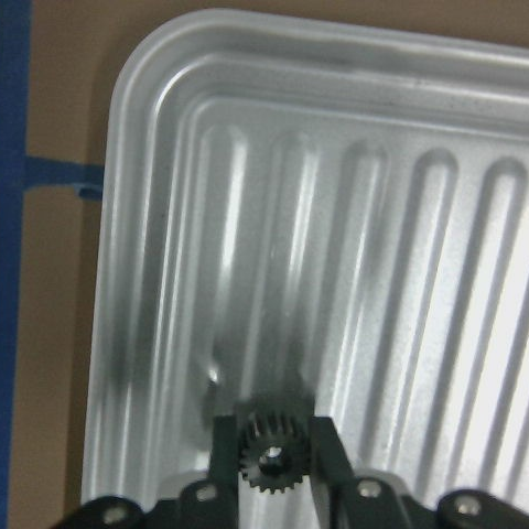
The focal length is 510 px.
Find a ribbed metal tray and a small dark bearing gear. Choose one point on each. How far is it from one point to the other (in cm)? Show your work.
Ribbed metal tray: at (344, 228), depth ≈ 15.0 cm
Small dark bearing gear: at (274, 441), depth ≈ 14.5 cm
Difference in the image plane ≈ 6.4 cm
Depth difference = 15.0 - 14.5 = 0.5 cm
Distance = sqrt(difference in the image plane^2 + depth difference^2) = sqrt(6.4^2 + 0.5^2) = 6.4 cm
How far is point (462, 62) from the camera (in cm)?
13.6
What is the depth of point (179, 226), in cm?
14.8
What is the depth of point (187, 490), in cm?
11.4
